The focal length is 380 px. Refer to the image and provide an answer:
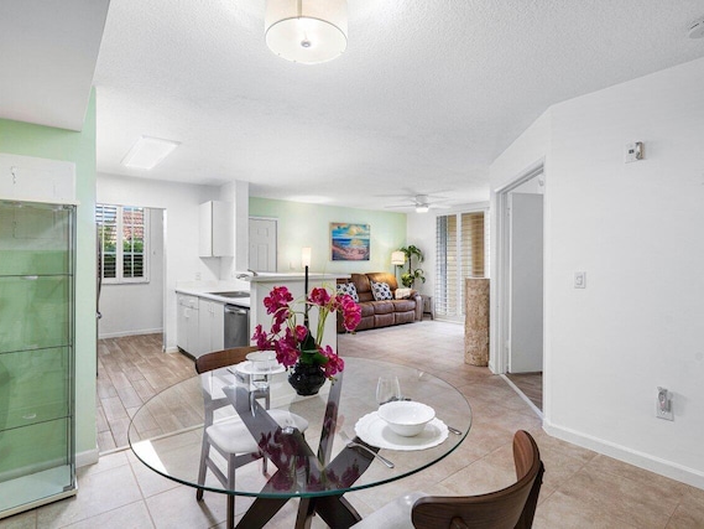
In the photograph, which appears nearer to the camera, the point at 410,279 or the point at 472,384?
the point at 472,384

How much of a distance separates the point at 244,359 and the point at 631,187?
106 inches

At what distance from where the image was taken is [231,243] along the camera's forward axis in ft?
17.4

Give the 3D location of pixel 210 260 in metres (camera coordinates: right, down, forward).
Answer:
(-2.13, -0.06, 5.71)

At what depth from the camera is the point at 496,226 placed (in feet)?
14.0

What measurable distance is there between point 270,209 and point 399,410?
18.9 ft

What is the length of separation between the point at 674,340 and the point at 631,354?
0.25m

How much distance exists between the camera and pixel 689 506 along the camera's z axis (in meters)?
2.05

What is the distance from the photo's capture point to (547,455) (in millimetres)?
2577

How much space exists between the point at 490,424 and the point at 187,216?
4721mm

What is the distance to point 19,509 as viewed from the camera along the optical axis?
6.32ft

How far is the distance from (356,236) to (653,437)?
634 cm

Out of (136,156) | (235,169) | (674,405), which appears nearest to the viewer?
(674,405)

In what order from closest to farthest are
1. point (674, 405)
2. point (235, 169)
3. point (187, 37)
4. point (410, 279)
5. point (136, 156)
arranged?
point (187, 37), point (674, 405), point (136, 156), point (235, 169), point (410, 279)

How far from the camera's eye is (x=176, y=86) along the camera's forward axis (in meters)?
2.45

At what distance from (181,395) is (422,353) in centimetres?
396

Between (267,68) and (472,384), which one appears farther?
(472,384)

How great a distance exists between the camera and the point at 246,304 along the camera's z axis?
3872 millimetres

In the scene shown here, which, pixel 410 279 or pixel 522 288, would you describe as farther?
pixel 410 279

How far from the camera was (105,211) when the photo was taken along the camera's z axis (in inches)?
246

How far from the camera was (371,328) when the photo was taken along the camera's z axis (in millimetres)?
7107

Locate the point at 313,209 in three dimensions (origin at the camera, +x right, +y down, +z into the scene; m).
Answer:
(-0.76, -1.07, 7.49)

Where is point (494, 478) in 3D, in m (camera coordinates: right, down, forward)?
(0.85, 1.28, 2.29)
